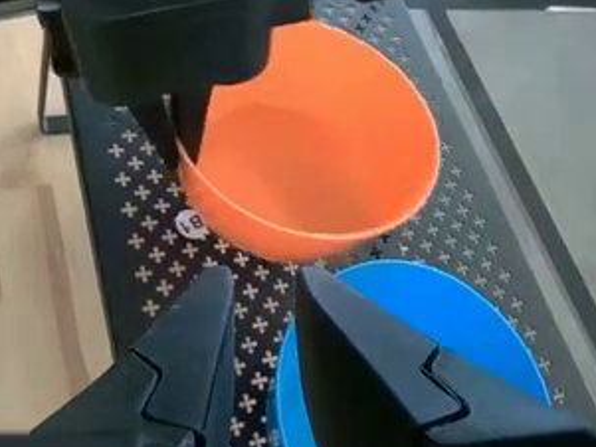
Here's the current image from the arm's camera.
Find which of point (x=519, y=323) and the blue bowl near (x=448, y=315) lies farther from the camera.
point (x=519, y=323)
Could you estimate how far point (x=228, y=238) is from the camera? I need it in inches. Roughly is fine. Leave out the unit.
10
Give me the range from the camera to point (x=533, y=180). I need it in inches. Roughly is fine. Leave out the unit.
80
Which is farther from the spot the photo was taken from, point (x=460, y=10) or point (x=313, y=347)?
point (x=460, y=10)
I'd like to know which is nearer the camera: point (x=220, y=315) or point (x=238, y=398).
point (x=220, y=315)
What is the direct line distance between the blue bowl near (x=448, y=315) and point (x=460, y=10)? I need it in inches. Roughly is fine. Leave out the unit.
86
